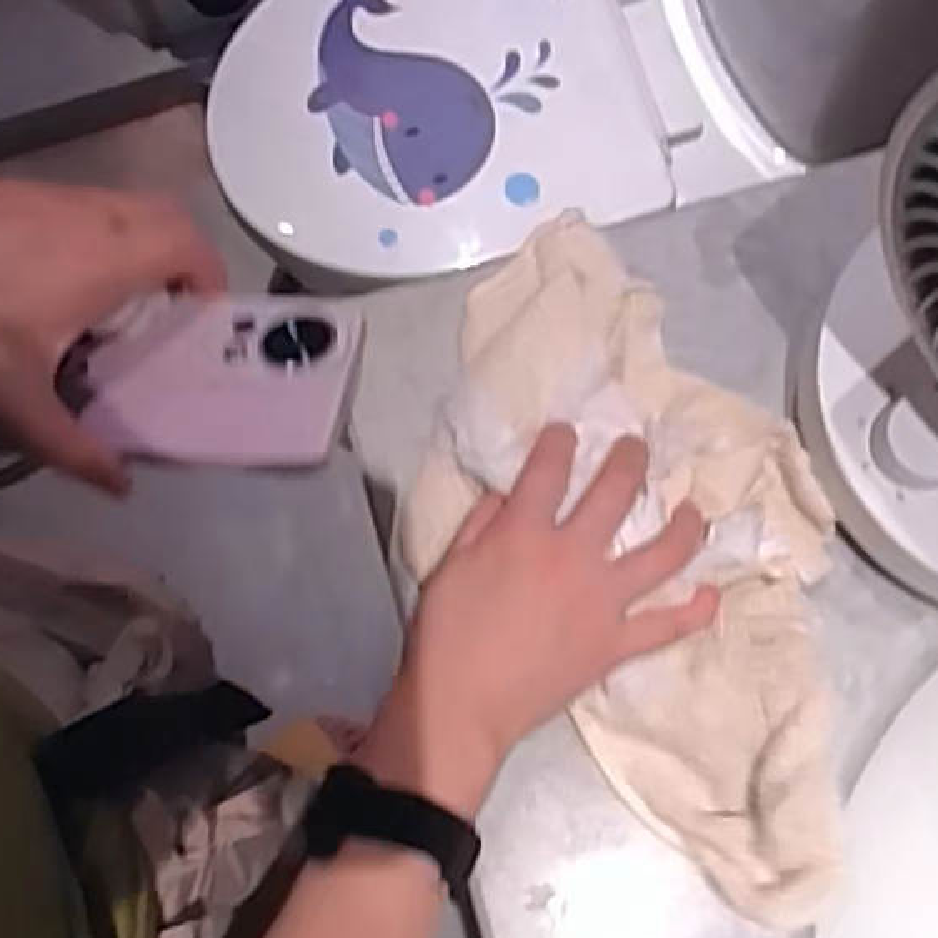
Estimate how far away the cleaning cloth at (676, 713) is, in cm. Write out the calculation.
Edge pixels: (427, 447), (834, 881)
Real size ≈ 26.4 cm
Size in the image = √((834 - 427)² + (881 - 447)²) = 595 px
Focal length ≈ 1080 px
Depth = focal length × real size / size in the image = 1080 × 26.4 / 595 = 47.9 cm
